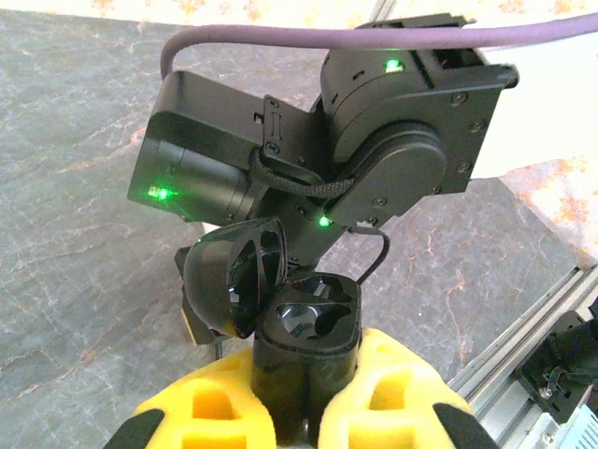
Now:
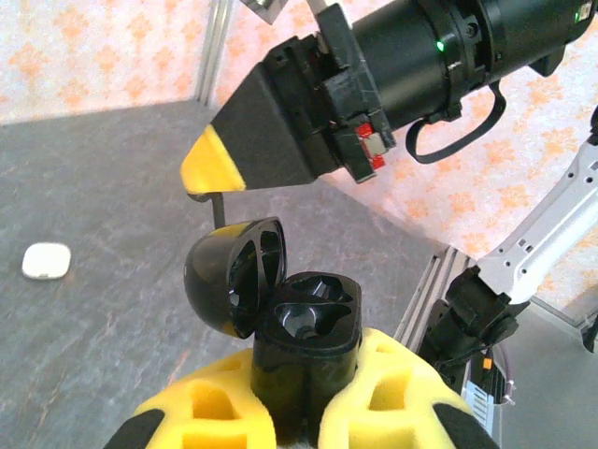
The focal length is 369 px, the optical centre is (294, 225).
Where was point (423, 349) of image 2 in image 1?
[540, 352]
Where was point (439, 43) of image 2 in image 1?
out of view
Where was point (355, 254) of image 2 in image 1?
[488, 234]
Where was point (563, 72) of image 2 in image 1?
out of view
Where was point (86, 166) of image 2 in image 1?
[254, 76]
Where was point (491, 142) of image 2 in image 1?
out of view
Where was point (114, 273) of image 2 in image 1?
hidden
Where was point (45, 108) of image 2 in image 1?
[230, 17]
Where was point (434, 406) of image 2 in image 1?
on the gripper
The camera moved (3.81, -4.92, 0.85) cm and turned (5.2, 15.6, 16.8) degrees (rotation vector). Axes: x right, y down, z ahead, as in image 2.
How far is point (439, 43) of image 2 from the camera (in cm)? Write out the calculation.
In image 1: out of view, so can't triangulate
Depth ≈ 15.8 cm
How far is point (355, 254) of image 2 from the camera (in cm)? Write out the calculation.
In image 1: (488, 234)
Lens distortion: small
Without the rotation = (488, 234) rotated by (-5.2, -15.6, -16.8) degrees = (374, 227)
Shift in y = 227 − 254 = -27 px
Pixels from centre = 227 − 225 = 2 px
Depth = (focal length × move down − pixels from centre × move ahead) ÷ shift = (369 × (-4.92) − 2 × 0.85) ÷ (-27) = (-1815.48 − 1.7) ÷ (-27) = -1817.18 ÷ (-27) = 67.3 cm
